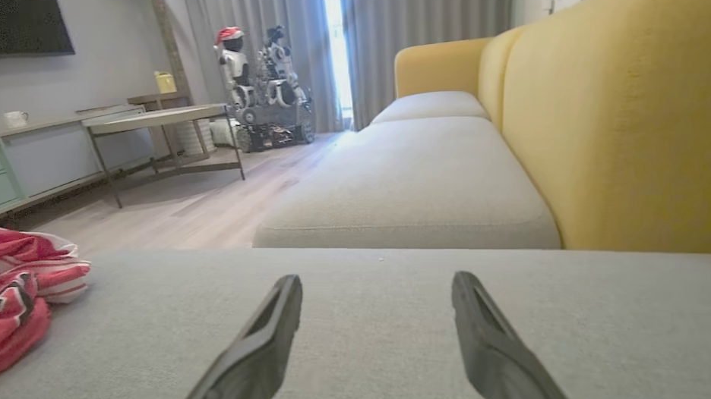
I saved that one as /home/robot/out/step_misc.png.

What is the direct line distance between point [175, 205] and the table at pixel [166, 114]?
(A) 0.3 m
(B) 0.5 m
B
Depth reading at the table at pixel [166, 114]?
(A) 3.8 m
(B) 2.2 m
B
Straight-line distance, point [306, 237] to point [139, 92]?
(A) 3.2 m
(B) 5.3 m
A
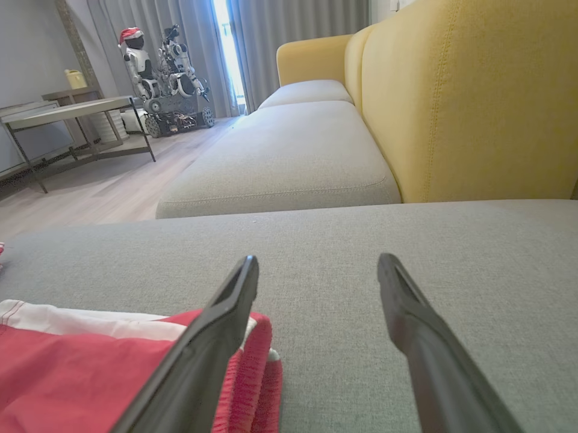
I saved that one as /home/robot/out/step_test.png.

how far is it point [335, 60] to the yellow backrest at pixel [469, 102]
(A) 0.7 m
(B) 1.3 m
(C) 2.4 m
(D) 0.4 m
C
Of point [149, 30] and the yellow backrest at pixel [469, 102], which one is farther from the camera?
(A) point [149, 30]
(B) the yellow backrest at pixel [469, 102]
A
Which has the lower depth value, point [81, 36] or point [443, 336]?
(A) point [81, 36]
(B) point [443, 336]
B
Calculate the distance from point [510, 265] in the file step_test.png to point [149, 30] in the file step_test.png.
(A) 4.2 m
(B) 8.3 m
A
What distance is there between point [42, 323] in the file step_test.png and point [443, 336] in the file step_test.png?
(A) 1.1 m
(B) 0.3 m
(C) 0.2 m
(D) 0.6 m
B
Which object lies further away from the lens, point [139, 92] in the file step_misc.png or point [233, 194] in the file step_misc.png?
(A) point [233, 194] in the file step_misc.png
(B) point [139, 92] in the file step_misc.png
B
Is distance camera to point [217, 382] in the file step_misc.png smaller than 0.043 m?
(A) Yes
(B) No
B
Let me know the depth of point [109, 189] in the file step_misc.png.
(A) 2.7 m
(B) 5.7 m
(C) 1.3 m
A
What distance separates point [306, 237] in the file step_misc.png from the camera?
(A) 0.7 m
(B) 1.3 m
A
